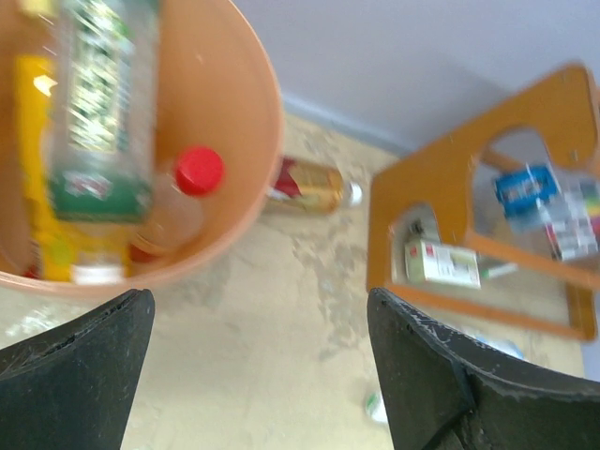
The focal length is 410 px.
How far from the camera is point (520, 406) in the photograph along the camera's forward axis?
0.058 m

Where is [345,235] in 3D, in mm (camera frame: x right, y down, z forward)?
(64, 16, 586)

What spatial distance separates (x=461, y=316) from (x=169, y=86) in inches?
21.40

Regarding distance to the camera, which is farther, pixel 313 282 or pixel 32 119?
pixel 313 282

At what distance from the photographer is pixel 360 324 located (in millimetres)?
558

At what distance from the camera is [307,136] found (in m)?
0.602

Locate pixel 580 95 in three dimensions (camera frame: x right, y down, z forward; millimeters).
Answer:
(253, -117, 375)

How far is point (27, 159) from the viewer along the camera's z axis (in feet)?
0.902

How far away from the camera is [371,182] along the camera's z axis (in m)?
0.636

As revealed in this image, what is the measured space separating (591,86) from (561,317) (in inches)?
21.64

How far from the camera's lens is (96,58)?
0.228 meters

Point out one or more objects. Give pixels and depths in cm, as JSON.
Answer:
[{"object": "green-label bottle", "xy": [101, 112], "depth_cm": 23.0}, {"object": "yellow bottle", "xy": [35, 207], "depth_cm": 28.4}, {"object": "red-capped bottle", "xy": [190, 187], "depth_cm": 25.3}]

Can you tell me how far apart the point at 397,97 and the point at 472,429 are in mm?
565

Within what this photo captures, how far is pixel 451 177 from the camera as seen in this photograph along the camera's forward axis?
489 millimetres

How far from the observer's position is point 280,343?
0.495m

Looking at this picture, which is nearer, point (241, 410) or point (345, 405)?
point (241, 410)

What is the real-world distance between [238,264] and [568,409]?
1.508 ft
